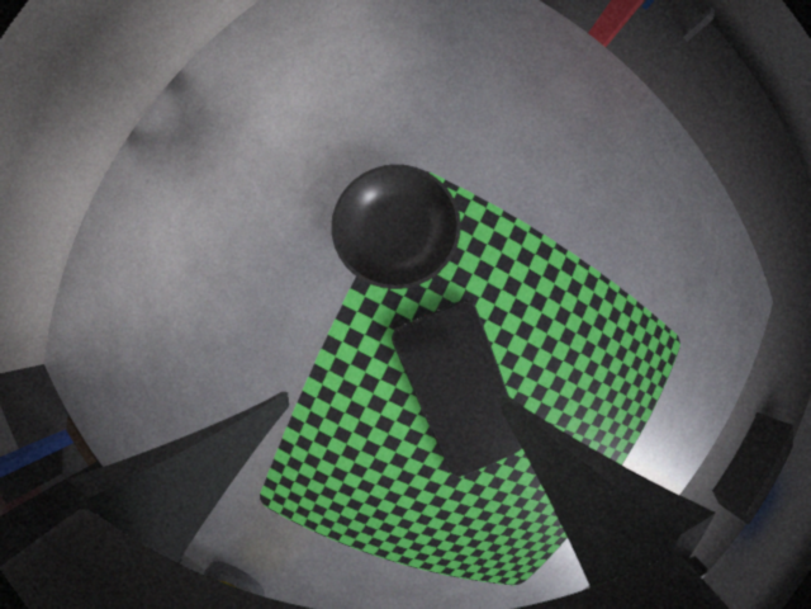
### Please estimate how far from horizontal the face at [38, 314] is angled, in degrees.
90°

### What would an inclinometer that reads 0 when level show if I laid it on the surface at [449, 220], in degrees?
57°

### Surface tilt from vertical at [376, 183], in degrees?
36°

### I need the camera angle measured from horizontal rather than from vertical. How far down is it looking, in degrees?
88°

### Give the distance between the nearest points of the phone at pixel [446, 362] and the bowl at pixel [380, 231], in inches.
1.1 inches

